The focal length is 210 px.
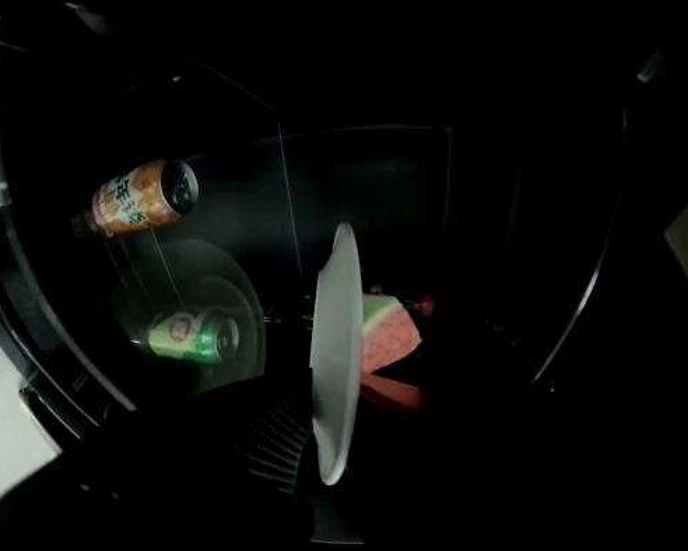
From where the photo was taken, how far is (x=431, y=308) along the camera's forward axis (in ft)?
0.788

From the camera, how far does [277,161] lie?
7.88 inches

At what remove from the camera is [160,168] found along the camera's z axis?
0.428ft

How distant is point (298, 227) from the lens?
0.770 ft

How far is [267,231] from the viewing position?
0.752 feet

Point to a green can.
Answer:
[193,336]

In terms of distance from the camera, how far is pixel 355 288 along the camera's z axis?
3.49 inches

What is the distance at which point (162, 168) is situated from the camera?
0.131 metres

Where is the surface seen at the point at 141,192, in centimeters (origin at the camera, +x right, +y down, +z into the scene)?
(-17.4, -7.2, 12.7)

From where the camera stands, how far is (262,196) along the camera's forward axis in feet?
0.697
